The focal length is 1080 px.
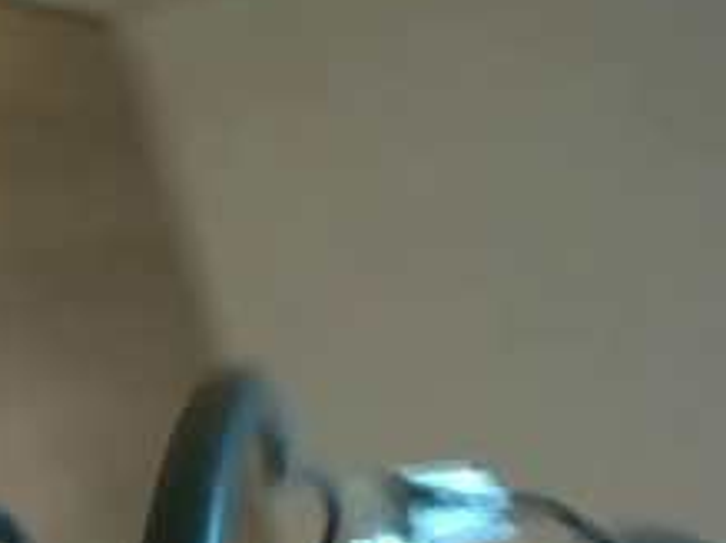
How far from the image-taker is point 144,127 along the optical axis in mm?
994

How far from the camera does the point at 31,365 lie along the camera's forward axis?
723 mm

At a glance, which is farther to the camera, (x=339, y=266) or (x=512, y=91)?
(x=339, y=266)

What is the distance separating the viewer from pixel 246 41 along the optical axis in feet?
3.21

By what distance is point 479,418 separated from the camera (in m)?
0.98

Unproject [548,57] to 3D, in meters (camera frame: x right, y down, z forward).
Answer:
(0.148, -0.178, 0.924)

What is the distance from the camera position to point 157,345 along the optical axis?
2.971 ft

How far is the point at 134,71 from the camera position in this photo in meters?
1.00

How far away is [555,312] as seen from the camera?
3.127 ft

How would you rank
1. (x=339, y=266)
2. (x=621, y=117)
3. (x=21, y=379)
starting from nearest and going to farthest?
(x=21, y=379)
(x=621, y=117)
(x=339, y=266)

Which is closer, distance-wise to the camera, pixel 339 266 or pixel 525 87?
pixel 525 87

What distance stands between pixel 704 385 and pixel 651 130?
211 mm

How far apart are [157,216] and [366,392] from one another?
0.25 m

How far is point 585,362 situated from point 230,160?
1.181 feet

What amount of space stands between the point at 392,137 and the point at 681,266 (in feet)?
0.85

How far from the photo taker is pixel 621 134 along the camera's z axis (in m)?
0.92

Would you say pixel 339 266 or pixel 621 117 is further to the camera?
pixel 339 266

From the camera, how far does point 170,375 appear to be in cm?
91.1

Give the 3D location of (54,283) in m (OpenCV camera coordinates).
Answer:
(-0.230, 0.009, 0.778)

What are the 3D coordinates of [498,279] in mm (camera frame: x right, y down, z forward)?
(112, 6, 961)

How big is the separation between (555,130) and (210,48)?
1.038ft

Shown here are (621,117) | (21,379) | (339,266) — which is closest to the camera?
(21,379)

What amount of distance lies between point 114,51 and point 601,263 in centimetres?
46.9
